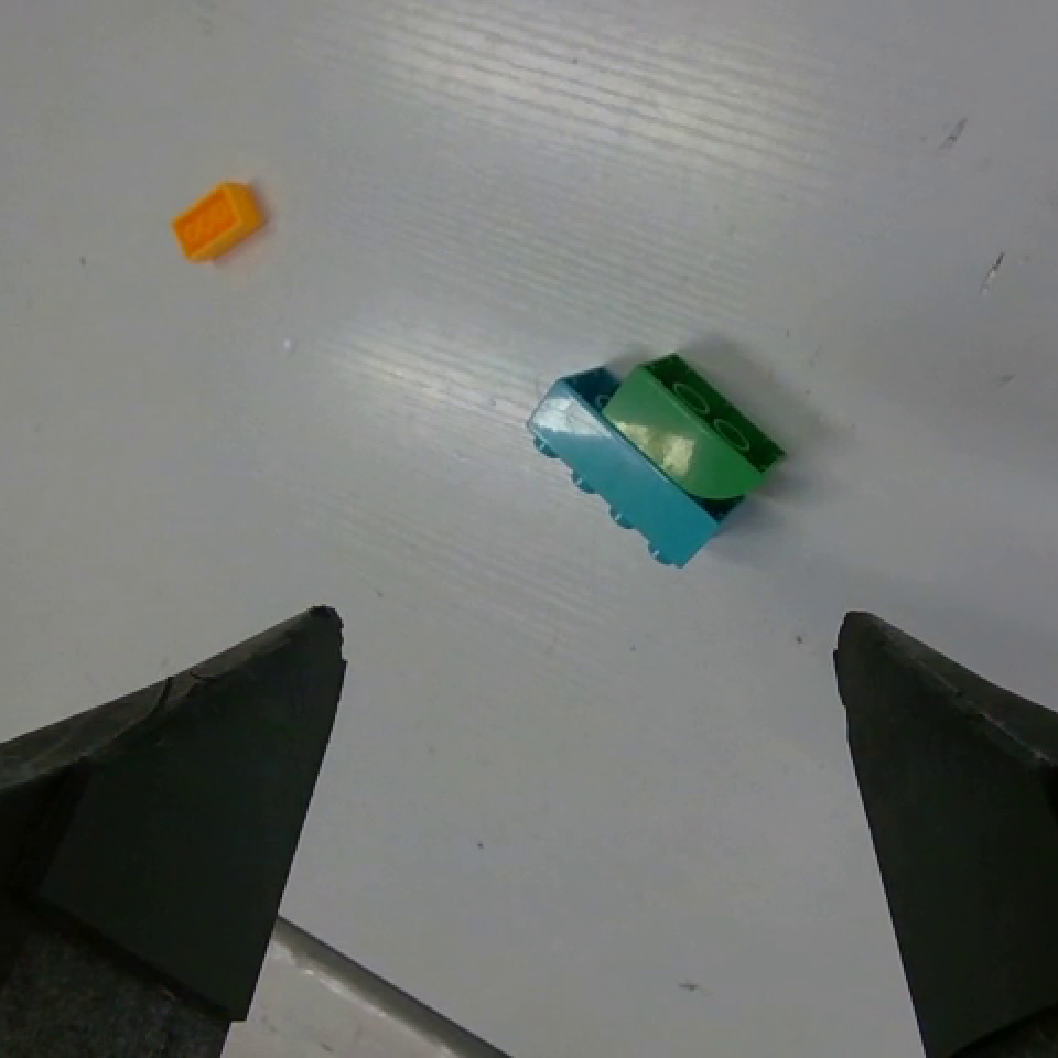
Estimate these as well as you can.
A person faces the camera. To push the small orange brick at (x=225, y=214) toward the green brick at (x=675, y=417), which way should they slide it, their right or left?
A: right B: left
B: left

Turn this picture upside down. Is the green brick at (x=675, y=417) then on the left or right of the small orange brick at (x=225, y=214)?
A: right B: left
B: left

